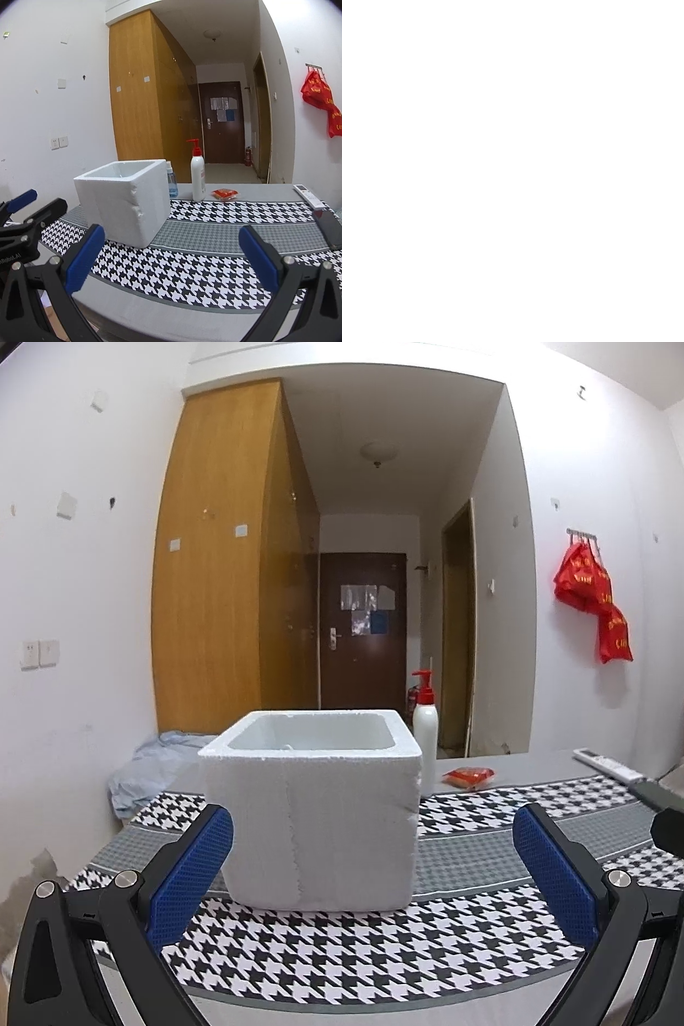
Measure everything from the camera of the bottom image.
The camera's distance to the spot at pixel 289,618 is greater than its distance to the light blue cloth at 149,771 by 1.10 m.
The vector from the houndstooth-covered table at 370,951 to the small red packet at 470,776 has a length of 0.38 m.
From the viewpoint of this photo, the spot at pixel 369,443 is 2.20 m away.
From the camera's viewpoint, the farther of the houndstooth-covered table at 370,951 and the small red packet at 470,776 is the small red packet.
